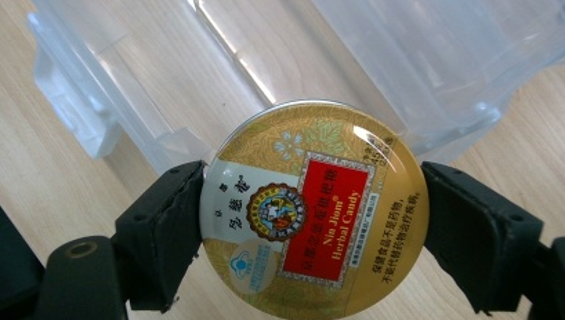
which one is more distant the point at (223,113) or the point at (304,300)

the point at (223,113)

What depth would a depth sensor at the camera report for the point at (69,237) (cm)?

23.5 cm

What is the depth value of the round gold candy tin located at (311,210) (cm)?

8.5 cm

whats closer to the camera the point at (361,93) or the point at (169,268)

the point at (169,268)

